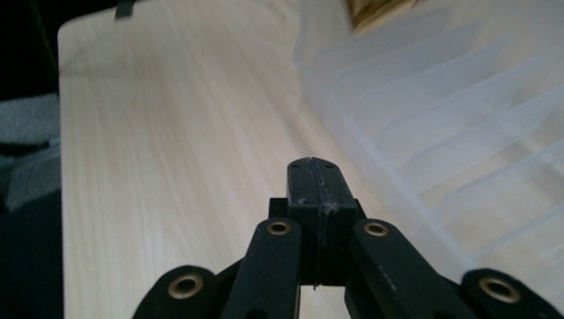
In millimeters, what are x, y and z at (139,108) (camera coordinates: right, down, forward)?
(-136, -49, 276)

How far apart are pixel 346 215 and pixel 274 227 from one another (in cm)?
1.8

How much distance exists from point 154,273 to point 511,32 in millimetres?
379

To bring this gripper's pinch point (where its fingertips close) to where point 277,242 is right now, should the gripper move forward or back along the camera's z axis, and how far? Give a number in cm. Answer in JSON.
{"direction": "back", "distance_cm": 5.1}

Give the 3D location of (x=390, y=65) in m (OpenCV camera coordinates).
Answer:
(0.102, -0.088, 0.271)

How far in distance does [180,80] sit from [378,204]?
22.4 cm

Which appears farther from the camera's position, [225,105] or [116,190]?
[225,105]

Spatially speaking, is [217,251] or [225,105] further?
[225,105]

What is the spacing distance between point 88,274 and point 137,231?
0.039 meters

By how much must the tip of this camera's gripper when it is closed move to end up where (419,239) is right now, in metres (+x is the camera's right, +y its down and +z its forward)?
(0.078, 0.044, 0.068)

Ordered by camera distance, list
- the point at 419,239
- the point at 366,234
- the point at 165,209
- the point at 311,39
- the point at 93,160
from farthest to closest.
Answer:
the point at 311,39 > the point at 93,160 > the point at 165,209 > the point at 419,239 > the point at 366,234

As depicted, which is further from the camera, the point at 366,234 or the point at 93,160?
the point at 93,160

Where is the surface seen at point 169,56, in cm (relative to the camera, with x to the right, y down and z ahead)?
(-12.4, -11.4, 31.9)

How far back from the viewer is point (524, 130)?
219 mm

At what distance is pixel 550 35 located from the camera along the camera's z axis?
274mm

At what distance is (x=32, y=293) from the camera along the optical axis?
23.5cm

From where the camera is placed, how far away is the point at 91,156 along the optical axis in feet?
0.814

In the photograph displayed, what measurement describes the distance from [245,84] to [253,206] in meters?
0.129

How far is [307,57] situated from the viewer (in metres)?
0.291

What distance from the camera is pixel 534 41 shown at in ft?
0.889

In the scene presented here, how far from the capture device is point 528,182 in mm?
195

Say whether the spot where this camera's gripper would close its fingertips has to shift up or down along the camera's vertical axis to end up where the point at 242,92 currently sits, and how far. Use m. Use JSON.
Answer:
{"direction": "up", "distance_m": 0.070}

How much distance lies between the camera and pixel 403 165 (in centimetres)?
21.2

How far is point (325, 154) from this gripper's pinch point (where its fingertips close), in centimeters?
11.4

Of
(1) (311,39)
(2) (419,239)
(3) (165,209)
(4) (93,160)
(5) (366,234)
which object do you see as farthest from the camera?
(1) (311,39)

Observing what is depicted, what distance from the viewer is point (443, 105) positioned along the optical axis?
23.9 centimetres

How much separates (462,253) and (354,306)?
0.142 meters
